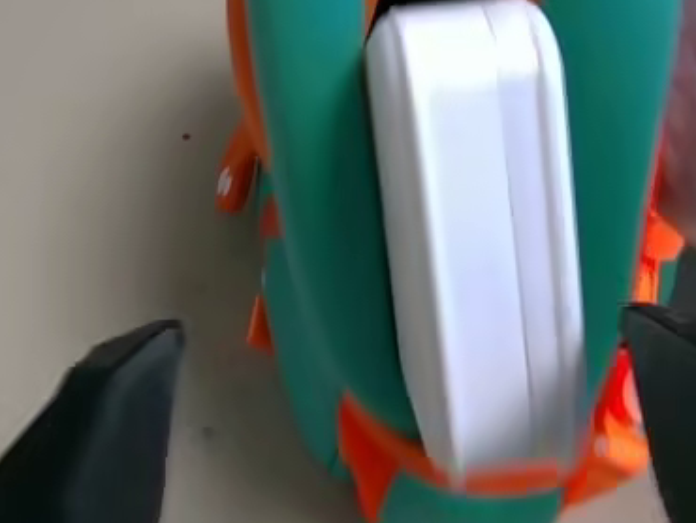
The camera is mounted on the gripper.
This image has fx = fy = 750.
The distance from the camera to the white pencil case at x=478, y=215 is 0.127 m.
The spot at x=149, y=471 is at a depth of 0.104 m.
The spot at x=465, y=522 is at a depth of 0.229 m.
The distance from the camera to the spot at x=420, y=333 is 0.137 m.
